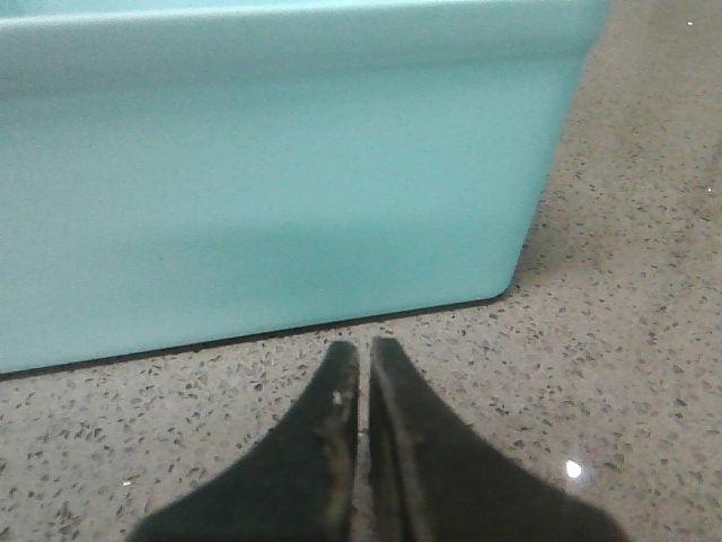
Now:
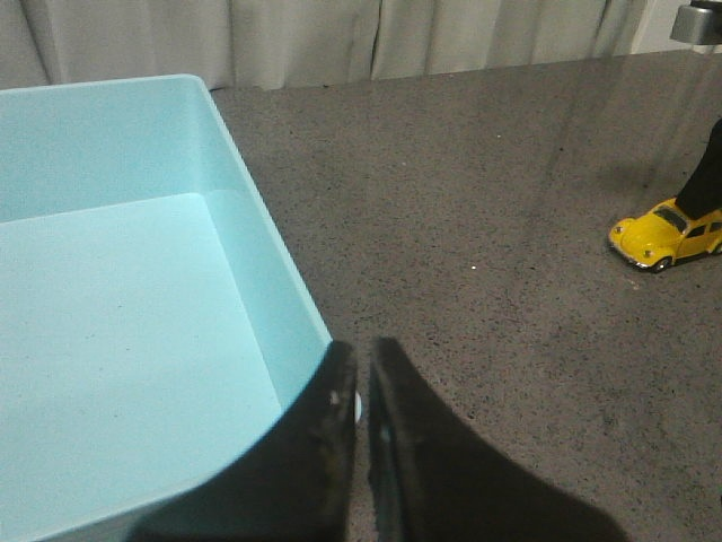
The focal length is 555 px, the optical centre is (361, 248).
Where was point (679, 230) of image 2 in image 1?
out of view
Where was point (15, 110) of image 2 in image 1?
out of view
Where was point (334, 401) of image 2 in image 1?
on the gripper
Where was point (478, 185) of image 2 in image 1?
[673, 52]
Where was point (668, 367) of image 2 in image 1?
out of view
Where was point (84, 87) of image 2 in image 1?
out of view
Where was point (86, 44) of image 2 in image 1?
out of view
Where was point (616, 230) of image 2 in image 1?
out of view
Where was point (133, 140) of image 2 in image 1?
out of view
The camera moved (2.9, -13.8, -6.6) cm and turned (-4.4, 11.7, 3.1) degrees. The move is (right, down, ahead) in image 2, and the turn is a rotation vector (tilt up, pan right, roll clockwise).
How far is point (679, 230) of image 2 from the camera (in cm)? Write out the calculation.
In image 1: out of view, so can't triangulate
Depth by eye ≈ 43.9 cm
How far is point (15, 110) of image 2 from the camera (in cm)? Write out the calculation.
In image 1: out of view, so can't triangulate
Depth by eye ≈ 37.3 cm
